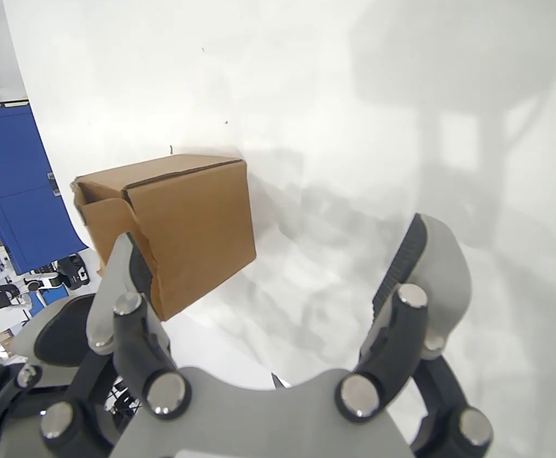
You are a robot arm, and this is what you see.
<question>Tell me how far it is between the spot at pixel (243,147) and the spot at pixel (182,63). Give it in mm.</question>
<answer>77 mm</answer>
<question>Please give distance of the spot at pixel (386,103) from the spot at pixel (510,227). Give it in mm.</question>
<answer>68 mm</answer>
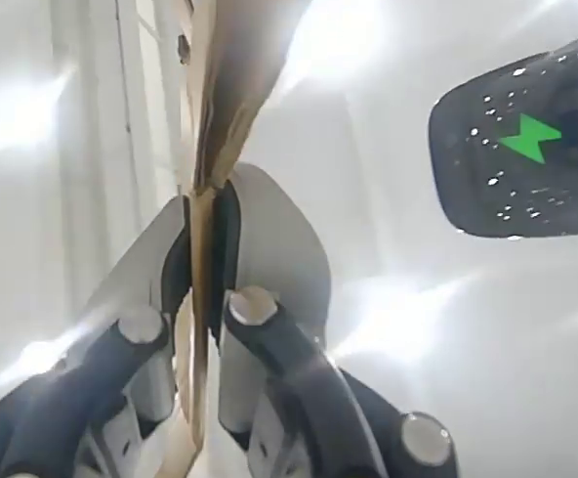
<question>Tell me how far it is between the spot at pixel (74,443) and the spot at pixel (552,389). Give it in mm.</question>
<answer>4280 mm</answer>
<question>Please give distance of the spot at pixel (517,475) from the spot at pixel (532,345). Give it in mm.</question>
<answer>979 mm</answer>
